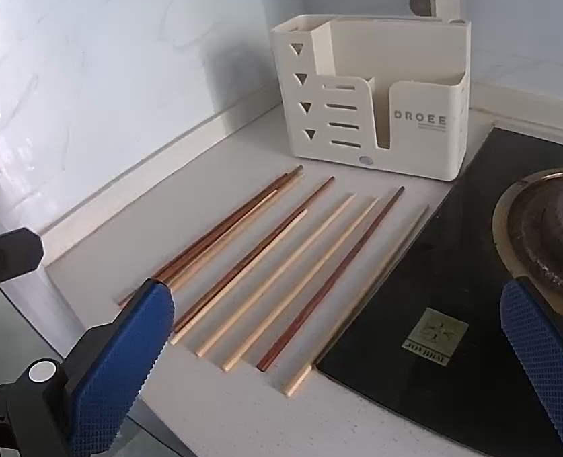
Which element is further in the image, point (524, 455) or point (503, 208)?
point (503, 208)

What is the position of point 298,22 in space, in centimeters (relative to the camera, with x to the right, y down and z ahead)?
(1.4, -23.7, 43.4)

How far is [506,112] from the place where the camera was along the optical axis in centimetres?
49.3

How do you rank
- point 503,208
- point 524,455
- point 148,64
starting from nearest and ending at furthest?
point 524,455, point 503,208, point 148,64

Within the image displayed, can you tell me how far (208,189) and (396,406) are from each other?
34.1 cm

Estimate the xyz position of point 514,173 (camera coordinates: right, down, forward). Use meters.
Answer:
(0.246, -0.055, 0.383)

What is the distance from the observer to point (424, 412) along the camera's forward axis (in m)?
0.25

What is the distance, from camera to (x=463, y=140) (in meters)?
0.41

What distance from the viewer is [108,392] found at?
8.0 centimetres

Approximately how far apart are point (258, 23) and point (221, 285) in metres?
0.40

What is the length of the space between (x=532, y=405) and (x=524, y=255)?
0.453 ft

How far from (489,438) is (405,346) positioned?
0.10 m

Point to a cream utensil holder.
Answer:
(379, 97)

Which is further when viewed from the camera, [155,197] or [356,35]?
[155,197]

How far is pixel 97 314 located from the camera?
0.38 meters

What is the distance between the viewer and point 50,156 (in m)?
0.39

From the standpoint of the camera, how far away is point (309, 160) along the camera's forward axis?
49.9 centimetres

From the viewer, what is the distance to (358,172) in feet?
1.50
